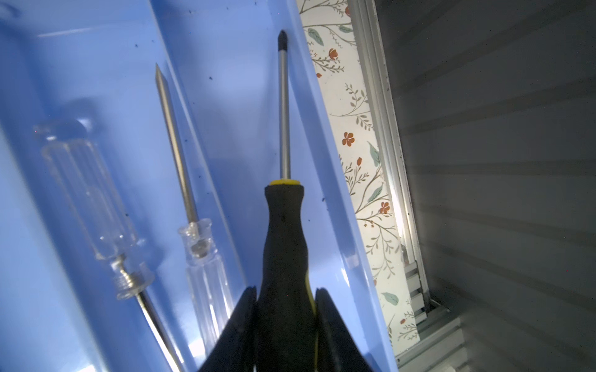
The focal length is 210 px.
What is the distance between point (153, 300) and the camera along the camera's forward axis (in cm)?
12.5

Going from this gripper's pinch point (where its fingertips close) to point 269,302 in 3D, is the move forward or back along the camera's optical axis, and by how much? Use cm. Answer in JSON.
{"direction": "back", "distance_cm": 2.6}

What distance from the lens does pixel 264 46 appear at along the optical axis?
0.504ft

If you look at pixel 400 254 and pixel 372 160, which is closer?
pixel 372 160

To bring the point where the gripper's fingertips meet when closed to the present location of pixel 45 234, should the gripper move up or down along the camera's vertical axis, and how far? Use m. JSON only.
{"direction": "up", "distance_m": 0.028}

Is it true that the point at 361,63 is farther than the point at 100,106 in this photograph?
Yes

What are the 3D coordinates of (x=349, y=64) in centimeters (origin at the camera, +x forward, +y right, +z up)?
(24.8, 7.4, 13.0)

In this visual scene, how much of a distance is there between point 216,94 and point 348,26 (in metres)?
0.202

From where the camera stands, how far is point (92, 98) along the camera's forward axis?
0.111 metres

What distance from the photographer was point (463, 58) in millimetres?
221

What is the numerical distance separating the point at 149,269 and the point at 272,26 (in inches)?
6.78

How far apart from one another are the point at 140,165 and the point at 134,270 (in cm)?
5.2

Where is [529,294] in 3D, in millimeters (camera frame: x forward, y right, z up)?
(220, 256, -112)

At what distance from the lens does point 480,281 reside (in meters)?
0.267

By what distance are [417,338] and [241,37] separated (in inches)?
15.49

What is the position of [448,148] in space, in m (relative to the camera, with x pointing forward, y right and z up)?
(0.262, 0.202, 0.039)

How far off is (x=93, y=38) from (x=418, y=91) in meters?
0.330

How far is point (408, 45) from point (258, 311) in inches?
13.32

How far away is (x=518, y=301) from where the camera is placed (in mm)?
232

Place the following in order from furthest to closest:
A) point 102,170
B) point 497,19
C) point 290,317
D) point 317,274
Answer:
point 497,19
point 317,274
point 102,170
point 290,317

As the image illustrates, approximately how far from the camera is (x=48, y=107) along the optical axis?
0.344 ft

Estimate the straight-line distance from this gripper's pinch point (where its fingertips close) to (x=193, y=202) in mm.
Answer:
66

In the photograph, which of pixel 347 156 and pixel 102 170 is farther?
pixel 347 156

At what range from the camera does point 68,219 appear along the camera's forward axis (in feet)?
0.311

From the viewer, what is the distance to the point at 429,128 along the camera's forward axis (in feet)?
0.914

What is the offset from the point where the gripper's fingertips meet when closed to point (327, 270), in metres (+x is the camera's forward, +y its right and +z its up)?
(0.079, 0.035, -0.019)

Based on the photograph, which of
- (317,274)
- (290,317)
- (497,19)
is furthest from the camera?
(497,19)
